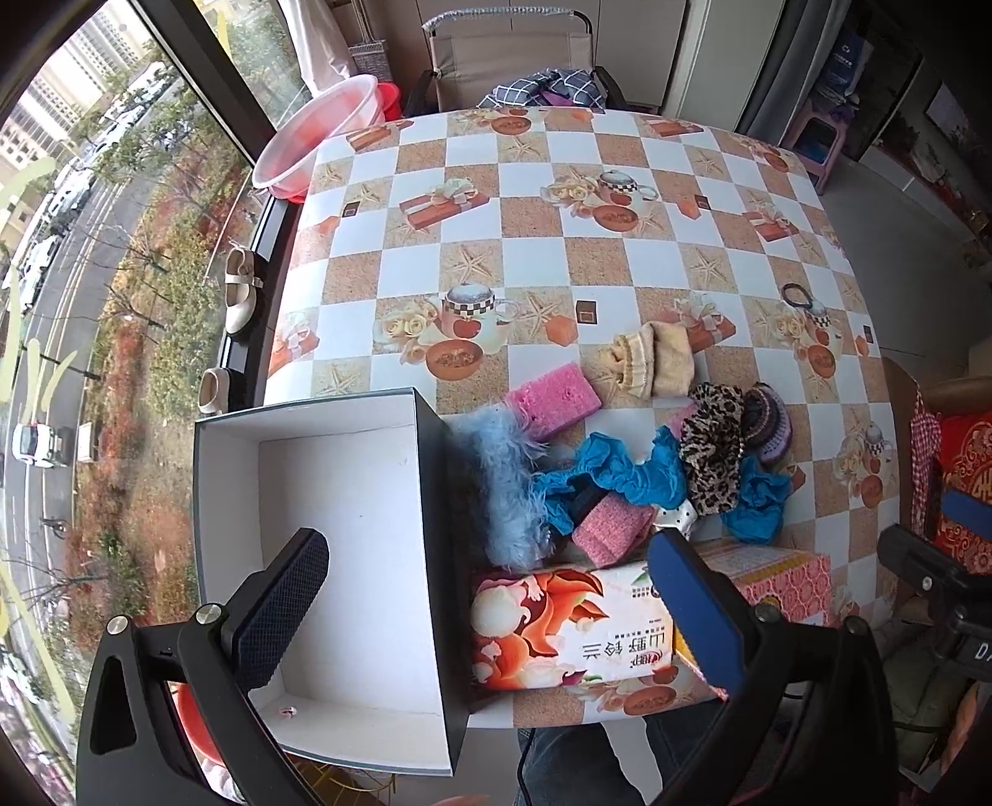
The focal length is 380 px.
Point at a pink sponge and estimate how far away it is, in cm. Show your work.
Location: (559, 398)
Endpoints: (539, 377), (567, 427)
Span in the image = √((567 − 539)² + (427 − 377)²) = 57 px
Physical span ≈ 4.9 cm
Distance from the camera = focal length × physical span ÷ span in the image = 380 × 4.9 ÷ 57 = 32.7 cm
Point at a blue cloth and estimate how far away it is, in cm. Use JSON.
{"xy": [656, 480], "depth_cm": 23.9}
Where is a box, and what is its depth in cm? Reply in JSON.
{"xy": [373, 673], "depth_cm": 29.1}
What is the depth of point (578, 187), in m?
0.377
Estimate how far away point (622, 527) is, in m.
0.253
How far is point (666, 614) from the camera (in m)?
0.230
